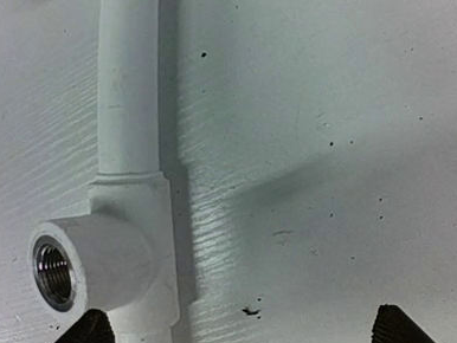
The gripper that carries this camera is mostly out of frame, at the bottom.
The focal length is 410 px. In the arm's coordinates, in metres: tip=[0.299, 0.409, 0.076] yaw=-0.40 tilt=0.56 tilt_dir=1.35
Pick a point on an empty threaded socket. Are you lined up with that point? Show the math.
Empty threaded socket: pixel (57, 271)
Spot straight below the gripper: (268, 258)
Gap right in the picture ≈ -0.068 m
Gap up in the picture ≈ 0.003 m
Picture right, in the arm's axes = (cos(yaw), sin(yaw)) = (cos(-0.40), sin(-0.40)) = (0.921, -0.389)
Picture up, in the arm's axes = (-sin(yaw), cos(yaw)) = (0.389, 0.921)
Move = gap right × picture right + gap up × picture up = -0.068 × (0.921, -0.389) + 0.003 × (0.389, 0.921) = (-0.061, 0.029) m
Target = tip + move = (0.299, 0.409) + (-0.061, 0.029) = (0.238, 0.438) m
Distance to move = √((-0.061)² + 0.029²) = 0.068 m
Lined up (within 0.02 m)? 0.068 ≥ 0.02, so no
